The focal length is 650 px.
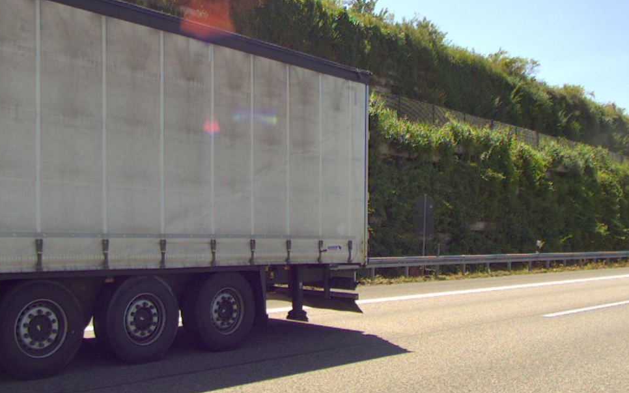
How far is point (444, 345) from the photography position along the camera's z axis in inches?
351

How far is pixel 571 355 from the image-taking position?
8.54 metres

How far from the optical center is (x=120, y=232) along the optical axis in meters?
6.97

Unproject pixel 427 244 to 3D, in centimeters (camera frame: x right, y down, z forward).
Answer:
(471, 202, 2869)

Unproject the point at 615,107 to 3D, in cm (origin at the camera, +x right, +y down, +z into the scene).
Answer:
(2891, -819, 6935)

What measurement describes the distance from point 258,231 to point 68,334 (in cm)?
294

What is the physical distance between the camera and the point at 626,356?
335 inches

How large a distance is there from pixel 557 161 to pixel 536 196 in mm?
4478

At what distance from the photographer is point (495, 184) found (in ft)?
114

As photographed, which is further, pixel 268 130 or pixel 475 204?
pixel 475 204

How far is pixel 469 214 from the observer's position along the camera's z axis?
3178 centimetres

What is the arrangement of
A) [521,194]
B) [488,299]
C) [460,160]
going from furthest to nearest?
[521,194] > [460,160] > [488,299]

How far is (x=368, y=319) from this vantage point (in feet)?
37.7

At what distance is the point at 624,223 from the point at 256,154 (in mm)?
43663

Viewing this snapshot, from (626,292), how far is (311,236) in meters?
11.9

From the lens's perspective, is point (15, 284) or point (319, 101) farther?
point (319, 101)

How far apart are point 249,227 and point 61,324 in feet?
9.36

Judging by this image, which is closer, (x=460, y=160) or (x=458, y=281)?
(x=458, y=281)

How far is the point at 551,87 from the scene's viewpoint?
187 feet

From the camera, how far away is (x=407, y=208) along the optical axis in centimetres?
2797

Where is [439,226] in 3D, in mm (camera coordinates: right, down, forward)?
(5544, 1345, 30607)

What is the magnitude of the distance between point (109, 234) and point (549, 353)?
565cm

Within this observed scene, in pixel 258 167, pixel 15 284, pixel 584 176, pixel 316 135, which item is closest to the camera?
pixel 15 284
